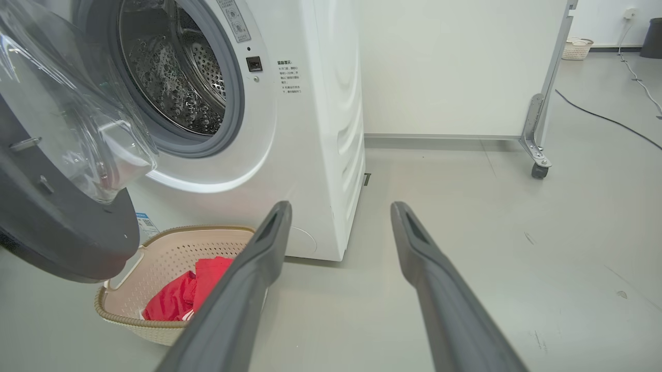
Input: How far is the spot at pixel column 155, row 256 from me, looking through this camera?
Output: 21.9 inches.
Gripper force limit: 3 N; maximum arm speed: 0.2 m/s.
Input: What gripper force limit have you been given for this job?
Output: 3 N
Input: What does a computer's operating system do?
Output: It manages the hardware and lets other programs run.
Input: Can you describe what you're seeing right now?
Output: A white front-loading washing machine stands with its door open, next to a basket holding red fabric on a pale grey floor, with a white panel on a wheeled stand behind it.
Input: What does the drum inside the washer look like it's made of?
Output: It looks like shiny perforated metal.
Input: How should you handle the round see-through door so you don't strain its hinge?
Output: Swing it gently, without pushing down
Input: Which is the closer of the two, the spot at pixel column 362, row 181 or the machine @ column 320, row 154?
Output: The machine @ column 320, row 154.
